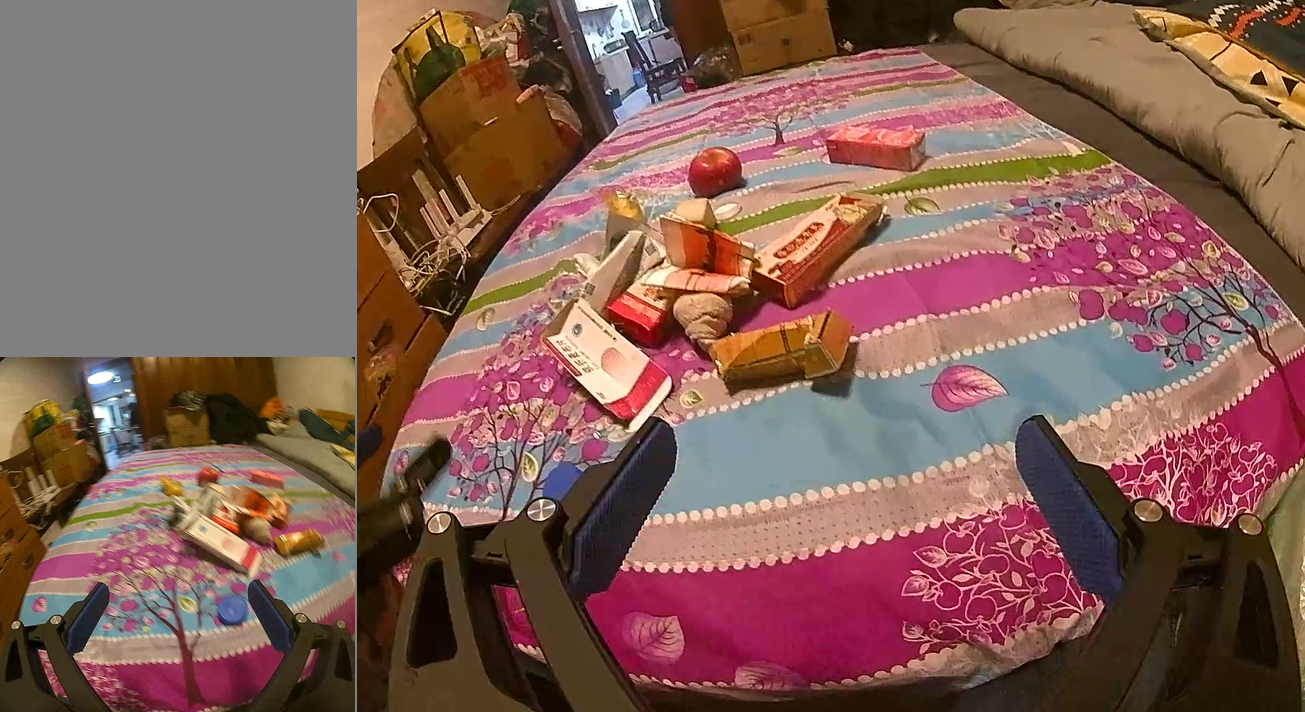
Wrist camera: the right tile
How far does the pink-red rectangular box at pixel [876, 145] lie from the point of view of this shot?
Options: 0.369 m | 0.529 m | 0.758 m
0.529 m
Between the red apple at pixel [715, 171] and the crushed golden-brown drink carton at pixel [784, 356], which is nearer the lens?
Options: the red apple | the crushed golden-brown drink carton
the crushed golden-brown drink carton
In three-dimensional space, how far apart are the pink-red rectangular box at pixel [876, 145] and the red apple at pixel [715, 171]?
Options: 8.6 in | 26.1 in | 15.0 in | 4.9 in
8.6 in
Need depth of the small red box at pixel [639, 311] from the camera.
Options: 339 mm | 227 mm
339 mm
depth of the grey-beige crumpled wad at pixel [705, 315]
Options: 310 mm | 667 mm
310 mm
